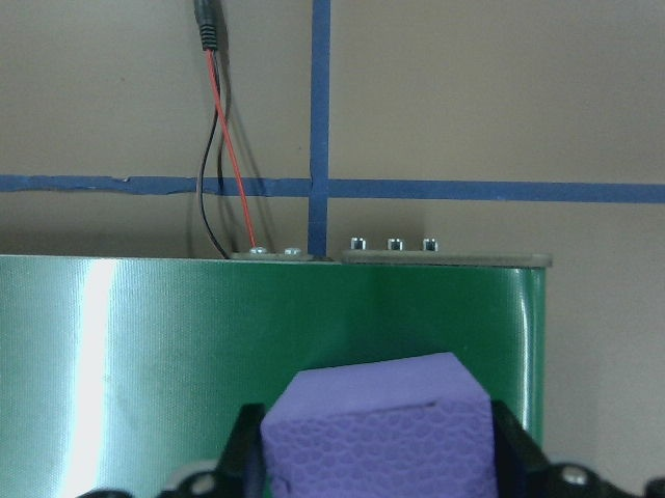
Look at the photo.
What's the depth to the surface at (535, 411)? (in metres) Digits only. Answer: 0.186
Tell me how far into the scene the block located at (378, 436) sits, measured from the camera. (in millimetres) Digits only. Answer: 137
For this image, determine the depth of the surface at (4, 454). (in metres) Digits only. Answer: 0.192
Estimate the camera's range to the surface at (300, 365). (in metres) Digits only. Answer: 0.185
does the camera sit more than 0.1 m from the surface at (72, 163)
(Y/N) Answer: Y
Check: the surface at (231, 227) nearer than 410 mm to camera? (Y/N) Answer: Y
